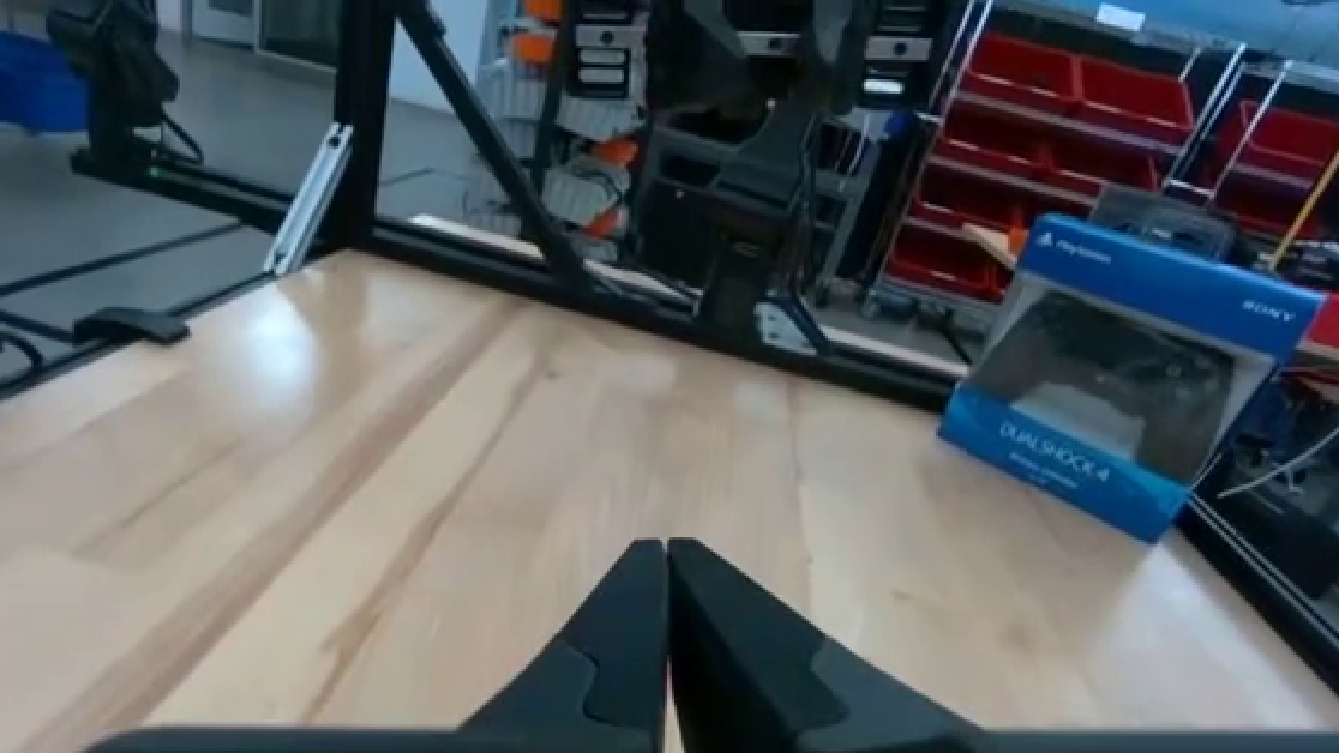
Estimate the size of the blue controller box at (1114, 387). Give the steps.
Real size: about 17.8 cm
Opposite edges: (1061, 495), (1182, 253)
Size in the image = sqrt((1182 - 1061)^2 + (495 - 253)^2) = 271 px
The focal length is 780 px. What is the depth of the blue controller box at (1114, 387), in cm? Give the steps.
Depth = focal length * real size / size in the image = 780 * 17.8 / 271 = 51.2 cm
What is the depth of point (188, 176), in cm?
73.4
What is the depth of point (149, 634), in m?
0.28
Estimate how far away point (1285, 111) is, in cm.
335.6
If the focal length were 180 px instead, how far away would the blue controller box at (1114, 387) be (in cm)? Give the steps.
Depth = focal length * real size / size in the image = 180 * 17.8 / 271 = 11.8 cm
